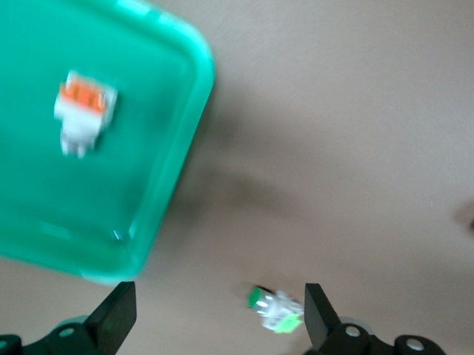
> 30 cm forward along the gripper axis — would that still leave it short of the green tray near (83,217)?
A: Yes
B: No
B
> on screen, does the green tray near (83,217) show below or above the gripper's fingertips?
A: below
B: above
B
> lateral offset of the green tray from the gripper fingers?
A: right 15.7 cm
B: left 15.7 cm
B
